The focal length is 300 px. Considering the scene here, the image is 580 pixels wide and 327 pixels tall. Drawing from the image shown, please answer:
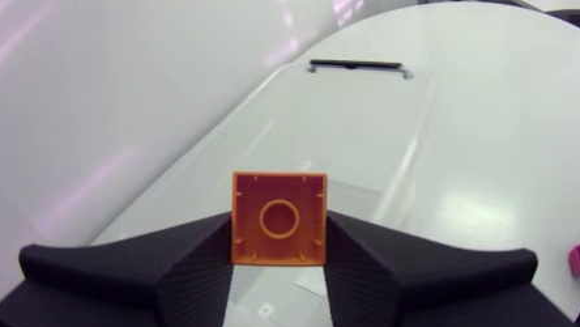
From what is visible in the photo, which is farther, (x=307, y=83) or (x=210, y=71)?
(x=210, y=71)

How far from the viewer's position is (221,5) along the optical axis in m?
0.559

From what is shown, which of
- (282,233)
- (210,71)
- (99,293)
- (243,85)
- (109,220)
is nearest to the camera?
(99,293)

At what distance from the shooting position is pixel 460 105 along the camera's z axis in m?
0.444

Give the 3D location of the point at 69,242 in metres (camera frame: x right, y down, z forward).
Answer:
(-0.436, 0.170, 0.460)

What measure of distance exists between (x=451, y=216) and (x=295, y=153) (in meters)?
0.268

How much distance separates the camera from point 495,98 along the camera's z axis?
0.425 meters

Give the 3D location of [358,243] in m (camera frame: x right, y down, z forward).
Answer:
(0.017, 0.020, 0.070)

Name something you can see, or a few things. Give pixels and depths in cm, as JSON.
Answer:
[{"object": "orange brick", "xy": [280, 216], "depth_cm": 9.9}]

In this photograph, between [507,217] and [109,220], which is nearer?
[507,217]

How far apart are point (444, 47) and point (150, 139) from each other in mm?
675

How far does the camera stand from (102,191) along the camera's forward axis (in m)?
0.496

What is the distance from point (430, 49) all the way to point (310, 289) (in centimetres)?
57.5

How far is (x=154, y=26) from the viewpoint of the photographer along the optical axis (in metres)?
0.473

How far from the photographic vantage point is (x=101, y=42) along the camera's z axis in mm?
409

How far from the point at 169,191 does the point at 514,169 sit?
22.71 inches

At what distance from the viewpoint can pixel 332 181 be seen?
427 millimetres

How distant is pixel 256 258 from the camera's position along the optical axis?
0.315 ft
